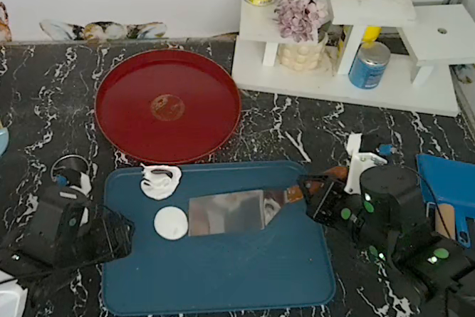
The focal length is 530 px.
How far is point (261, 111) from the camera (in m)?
1.114
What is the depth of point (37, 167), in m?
1.030
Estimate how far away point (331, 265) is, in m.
0.882
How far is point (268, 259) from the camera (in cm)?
90.1
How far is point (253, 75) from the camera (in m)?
1.161
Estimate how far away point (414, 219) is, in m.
0.625
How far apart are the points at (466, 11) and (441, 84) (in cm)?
16.0
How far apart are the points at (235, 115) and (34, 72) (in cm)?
45.8
